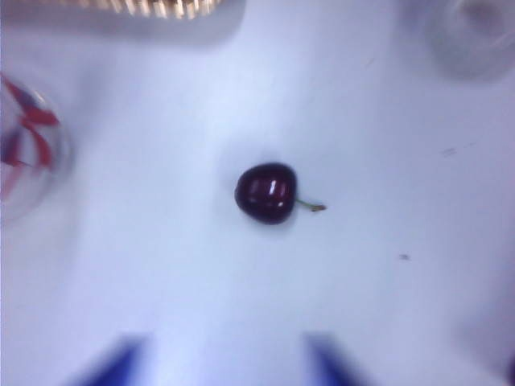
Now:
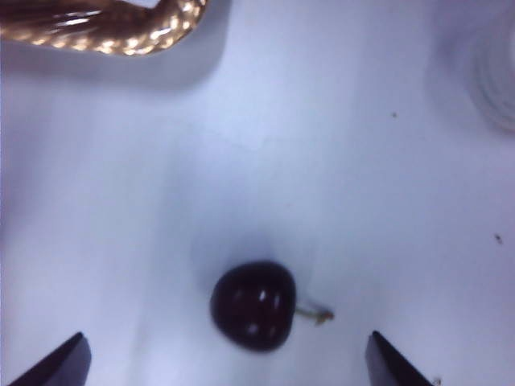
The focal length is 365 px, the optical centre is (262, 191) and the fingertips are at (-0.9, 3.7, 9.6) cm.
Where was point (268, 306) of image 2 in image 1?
[277, 190]
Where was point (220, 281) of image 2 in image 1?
[242, 176]
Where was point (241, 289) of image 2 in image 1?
[257, 179]
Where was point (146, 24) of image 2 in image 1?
out of view
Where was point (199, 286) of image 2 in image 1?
[227, 184]
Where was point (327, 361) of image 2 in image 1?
[321, 242]
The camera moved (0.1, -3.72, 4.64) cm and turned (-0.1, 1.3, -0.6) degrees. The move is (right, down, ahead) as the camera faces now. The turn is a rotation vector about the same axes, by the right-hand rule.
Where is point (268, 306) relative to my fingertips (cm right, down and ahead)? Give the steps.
Same point in image 1: (277, 190)
Lens distortion: small
With the camera's turn undone = (277, 190) rotated by (0.1, -1.3, 0.6) degrees = (269, 189)
Parallax in y = 189 - 306 = -117 px
Pixels from centre = 189 - 191 = -2 px
Depth = (focal length * move down - pixels from centre * move ahead) / parallax = (365 * (-3.72) - (-2) * 4.64) / (-117) = (-1357.8 - (-9.28)) / (-117) = -1348.52 / (-117) = 11.5 cm
Right of the camera = (x - centre x) * depth / focal length = (268 - 262) * 11.5 / 365 = 0.2 cm
Down from the camera = (y - centre y) * depth / focal length = (306 - 191) * 11.5 / 365 = 3.6 cm
From the fingertips = (right, down, depth) - fingertips = (0.2, 3.6, 11.5) - (-0.9, 3.7, 9.6) = (1.1, -0.1, 1.9) cm
Between the fingers? no
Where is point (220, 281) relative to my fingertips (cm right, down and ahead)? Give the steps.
Same point in image 1: (242, 176)
Lens distortion: small
With the camera's turn undone = (242, 176) rotated by (0.1, -1.3, 0.6) degrees = (234, 175)
Parallax in y = 175 - 281 = -106 px
Pixels from centre = 175 - 191 = -16 px
Depth = (focal length * move down - pixels from centre * move ahead) / parallax = (365 * (-3.72) - (-16) * 4.64) / (-106) = (-1357.8 - (-74.24)) / (-106) = -1283.56 / (-106) = 12.1 cm
Right of the camera = (x - centre x) * depth / focal length = (220 - 262) * 12.1 / 365 = -1.4 cm
Down from the camera = (y - centre y) * depth / focal length = (281 - 191) * 12.1 / 365 = 3.0 cm
From the fingertips = (right, down, depth) - fingertips = (-1.4, 3.0, 12.1) - (-0.9, 3.7, 9.6) = (-0.5, -0.7, 2.5) cm
Between the fingers? no
